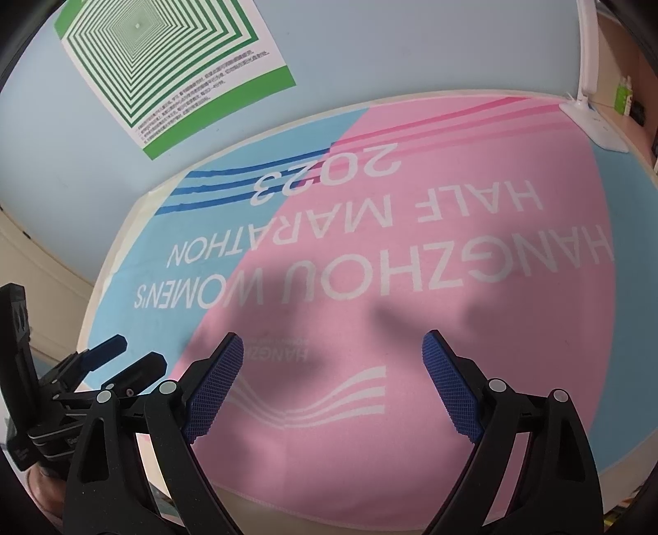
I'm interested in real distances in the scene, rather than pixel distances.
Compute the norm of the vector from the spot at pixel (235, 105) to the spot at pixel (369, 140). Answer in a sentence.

The spot at pixel (235, 105) and the spot at pixel (369, 140) sit about 337 millimetres from each other.

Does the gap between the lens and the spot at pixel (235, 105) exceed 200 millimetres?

Yes.

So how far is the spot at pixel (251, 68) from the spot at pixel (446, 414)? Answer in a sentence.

The distance separating the spot at pixel (251, 68) and the spot at pixel (446, 414) is roughly 608 millimetres.

